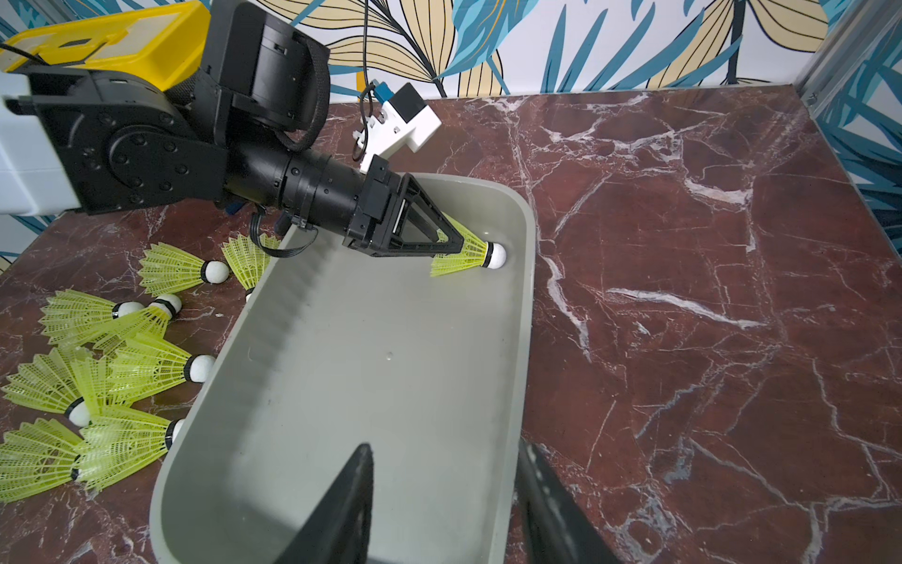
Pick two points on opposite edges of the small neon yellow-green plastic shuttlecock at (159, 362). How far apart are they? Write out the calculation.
Actual size ≈ 5.5 cm
Opposite edges: (151, 334), (167, 389)
Size in pixels = √((167 − 151)² + (389 − 334)²) = 57 px
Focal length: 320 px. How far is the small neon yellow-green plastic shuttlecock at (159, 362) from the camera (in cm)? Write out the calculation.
Depth = focal length × actual size ÷ size in pixels = 320 × 5.5 ÷ 57 = 30.9 cm
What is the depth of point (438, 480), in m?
0.259
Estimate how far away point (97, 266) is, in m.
0.457
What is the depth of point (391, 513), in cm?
25.2
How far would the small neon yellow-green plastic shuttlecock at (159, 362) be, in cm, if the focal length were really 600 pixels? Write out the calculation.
Depth = focal length × actual size ÷ size in pixels = 600 × 5.5 ÷ 57 = 57.9 cm
